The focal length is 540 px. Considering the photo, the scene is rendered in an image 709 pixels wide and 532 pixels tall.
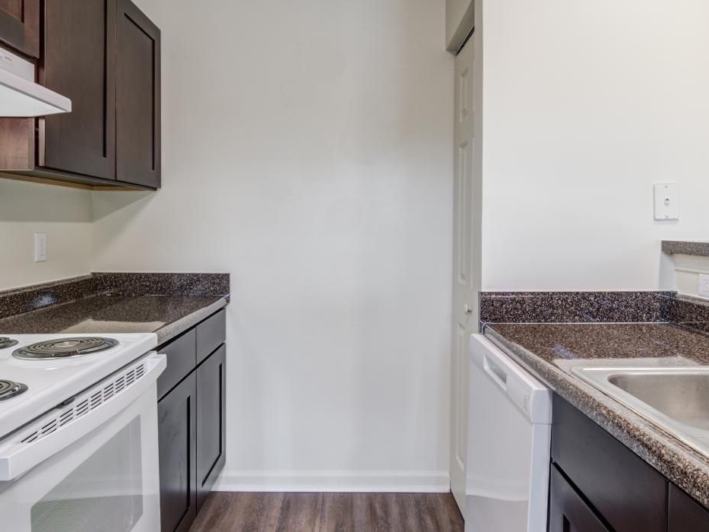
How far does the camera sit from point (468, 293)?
6.84ft

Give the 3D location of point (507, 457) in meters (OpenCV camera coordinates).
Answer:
(0.35, 0.45, 1.33)

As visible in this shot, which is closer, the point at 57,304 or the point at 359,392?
the point at 57,304

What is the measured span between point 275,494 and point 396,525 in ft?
1.82

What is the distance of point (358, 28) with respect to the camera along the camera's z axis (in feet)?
7.74

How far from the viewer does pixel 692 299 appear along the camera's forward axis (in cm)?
169

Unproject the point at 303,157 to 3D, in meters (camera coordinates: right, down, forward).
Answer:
(-0.23, -0.47, 2.37)

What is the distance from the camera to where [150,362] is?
1373mm

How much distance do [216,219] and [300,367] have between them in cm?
76

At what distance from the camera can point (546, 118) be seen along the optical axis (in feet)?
5.79

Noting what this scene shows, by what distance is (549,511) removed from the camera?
3.87 ft

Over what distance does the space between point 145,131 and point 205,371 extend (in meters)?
0.99

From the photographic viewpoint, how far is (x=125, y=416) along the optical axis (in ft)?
3.91

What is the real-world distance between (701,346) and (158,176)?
6.50 ft

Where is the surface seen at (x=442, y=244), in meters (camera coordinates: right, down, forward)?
(0.37, -0.09, 2.41)

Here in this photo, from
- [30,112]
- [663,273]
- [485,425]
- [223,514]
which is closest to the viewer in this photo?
[30,112]

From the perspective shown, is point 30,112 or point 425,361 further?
point 425,361

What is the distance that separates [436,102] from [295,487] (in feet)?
5.89

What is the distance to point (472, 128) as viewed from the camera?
2.02 meters

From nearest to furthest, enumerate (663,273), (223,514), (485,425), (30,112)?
(30,112), (485,425), (663,273), (223,514)

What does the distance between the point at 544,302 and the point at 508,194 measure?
0.35m

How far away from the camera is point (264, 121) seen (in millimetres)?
2350

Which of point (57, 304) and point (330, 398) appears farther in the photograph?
point (330, 398)
